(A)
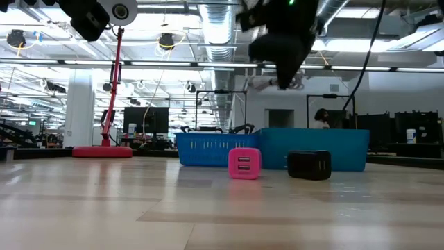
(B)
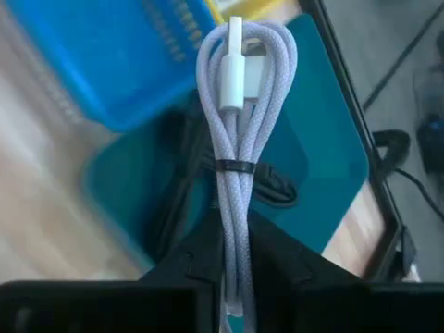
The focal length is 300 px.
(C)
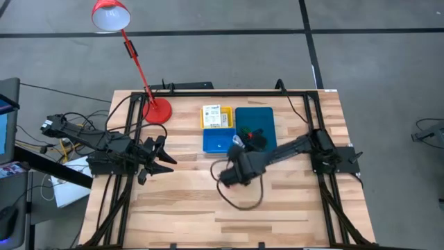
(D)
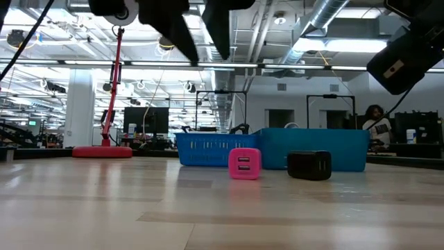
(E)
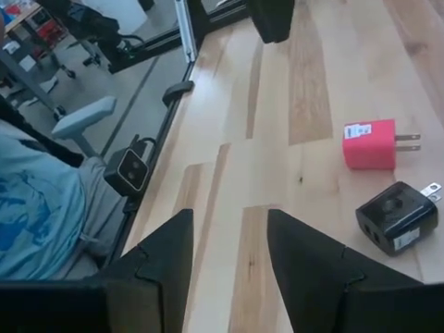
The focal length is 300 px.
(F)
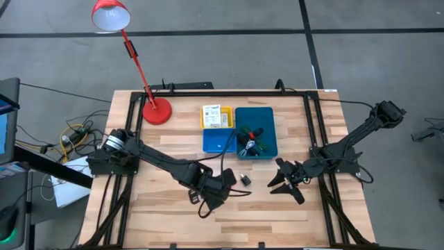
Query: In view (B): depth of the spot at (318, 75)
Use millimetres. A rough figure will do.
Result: Approx. 307 mm
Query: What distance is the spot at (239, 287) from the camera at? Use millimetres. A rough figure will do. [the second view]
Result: Approx. 86 mm
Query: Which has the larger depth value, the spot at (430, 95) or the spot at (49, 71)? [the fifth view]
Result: The spot at (49, 71)
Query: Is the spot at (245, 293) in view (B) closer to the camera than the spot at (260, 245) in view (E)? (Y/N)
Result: Y
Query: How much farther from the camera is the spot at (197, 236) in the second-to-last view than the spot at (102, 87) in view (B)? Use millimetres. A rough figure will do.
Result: 84 mm
